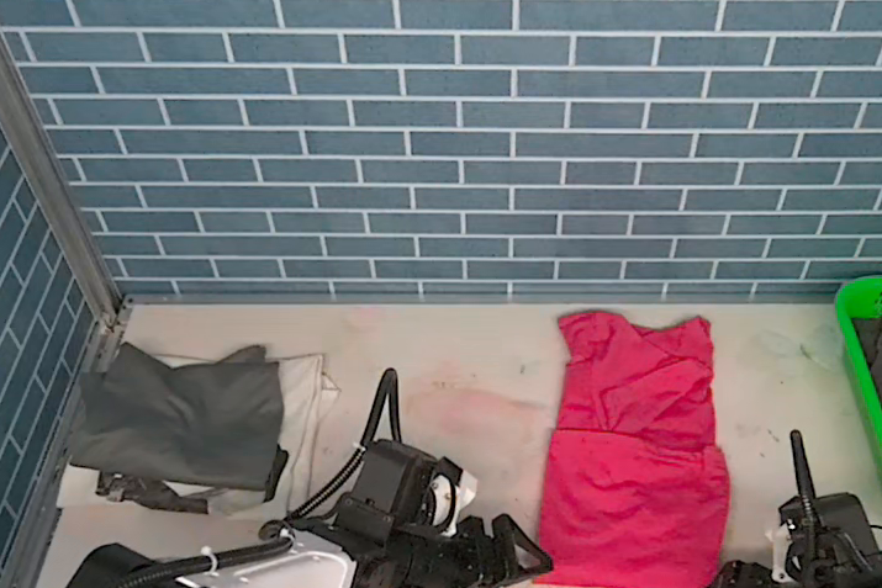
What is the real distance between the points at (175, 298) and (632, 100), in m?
0.685
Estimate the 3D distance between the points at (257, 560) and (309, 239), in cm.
67.6
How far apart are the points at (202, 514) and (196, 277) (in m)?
0.384
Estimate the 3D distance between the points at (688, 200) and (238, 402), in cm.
60.9
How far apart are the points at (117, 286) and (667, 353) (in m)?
0.756
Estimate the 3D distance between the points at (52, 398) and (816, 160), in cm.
99.4
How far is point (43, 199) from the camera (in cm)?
110.0
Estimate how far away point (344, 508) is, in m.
0.763
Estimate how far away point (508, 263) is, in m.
1.224
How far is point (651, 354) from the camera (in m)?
1.153
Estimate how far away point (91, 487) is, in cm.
101.8
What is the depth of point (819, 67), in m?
1.011
